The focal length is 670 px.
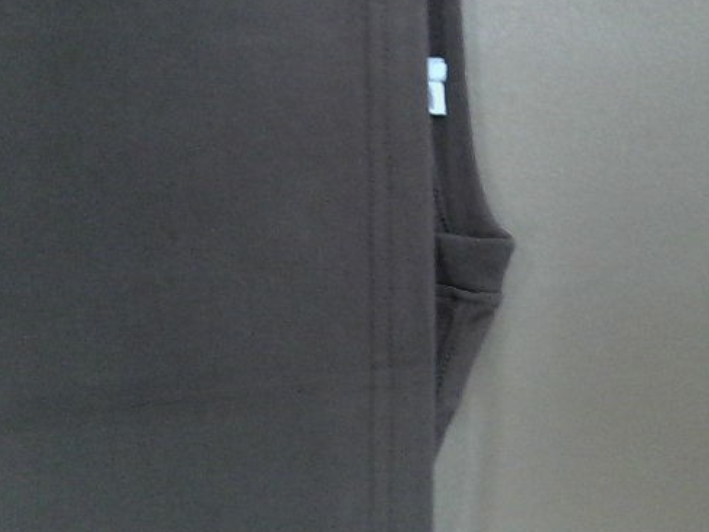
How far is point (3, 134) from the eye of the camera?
0.219 m

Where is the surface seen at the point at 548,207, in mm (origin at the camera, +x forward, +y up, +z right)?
(231, 21, 68)

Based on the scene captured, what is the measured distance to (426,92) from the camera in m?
0.226

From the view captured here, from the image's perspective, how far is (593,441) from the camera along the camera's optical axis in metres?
0.232

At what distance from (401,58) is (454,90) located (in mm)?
21

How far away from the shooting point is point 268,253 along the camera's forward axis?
22.3 cm

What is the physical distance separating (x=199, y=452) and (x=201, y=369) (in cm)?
2.7

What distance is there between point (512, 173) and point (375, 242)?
53mm

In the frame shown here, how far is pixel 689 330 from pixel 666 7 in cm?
11.6

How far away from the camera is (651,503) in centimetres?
23.3

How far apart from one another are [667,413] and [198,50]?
0.667 ft

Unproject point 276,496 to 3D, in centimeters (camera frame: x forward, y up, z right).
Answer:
(22.4, -7.5, -2.5)

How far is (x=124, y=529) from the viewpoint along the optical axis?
0.726 ft

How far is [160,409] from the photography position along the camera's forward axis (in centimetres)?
22.1

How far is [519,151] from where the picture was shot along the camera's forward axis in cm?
23.0

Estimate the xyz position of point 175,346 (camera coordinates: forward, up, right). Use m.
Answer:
(0.221, -0.026, -0.058)

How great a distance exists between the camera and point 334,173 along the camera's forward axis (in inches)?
8.84
